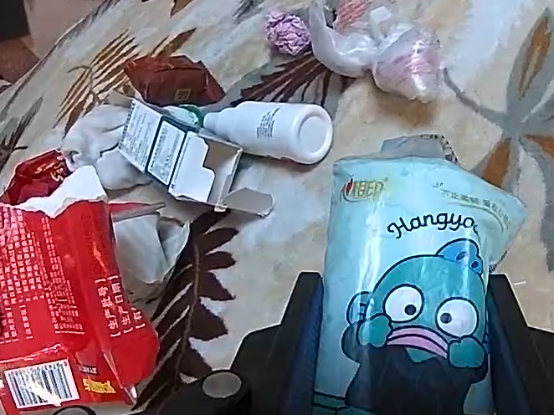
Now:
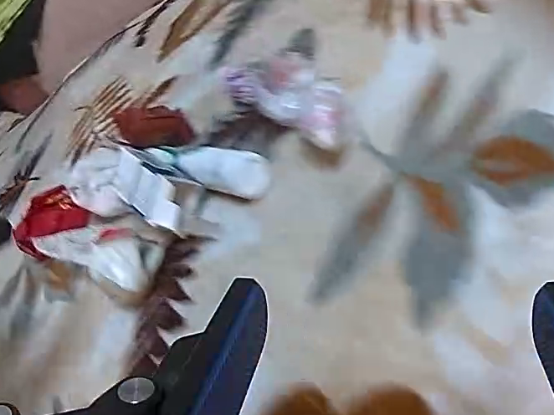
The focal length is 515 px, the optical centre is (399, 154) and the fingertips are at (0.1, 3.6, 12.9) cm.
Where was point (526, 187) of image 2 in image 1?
out of view
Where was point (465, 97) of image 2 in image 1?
out of view
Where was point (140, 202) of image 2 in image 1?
[159, 169]
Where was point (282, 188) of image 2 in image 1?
[354, 151]
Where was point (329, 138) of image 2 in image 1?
[424, 86]
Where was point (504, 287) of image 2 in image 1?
out of view
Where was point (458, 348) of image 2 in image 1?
out of view
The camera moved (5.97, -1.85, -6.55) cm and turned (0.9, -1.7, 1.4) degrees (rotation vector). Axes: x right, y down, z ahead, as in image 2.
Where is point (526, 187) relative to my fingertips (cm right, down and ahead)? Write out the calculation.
Match in image 1: out of view, so can't triangulate
Depth ~ 25.3 cm
Right of the camera ~ 6.4 cm
Down from the camera ~ 1.6 cm
From the fingertips = (right, down, depth) - fingertips = (6.4, 1.6, 25.3) - (0.1, 3.6, 12.9) = (6.3, -2.0, 12.4) cm
Between the fingers? no
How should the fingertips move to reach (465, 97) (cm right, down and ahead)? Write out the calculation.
Match in image 1: out of view, so can't triangulate
Depth ~ 31.0 cm
Right of the camera = (x - centre x) * depth / focal length = (465 - 399) * 31.0 / 515 = 4.0 cm
Down from the camera = (y - centre y) * depth / focal length = (97 - 154) * 31.0 / 515 = -3.4 cm
From the fingertips = (right, down, depth) - fingertips = (4.0, -3.4, 31.0) - (0.1, 3.6, 12.9) = (3.9, -7.0, 18.1) cm
Between the fingers? no
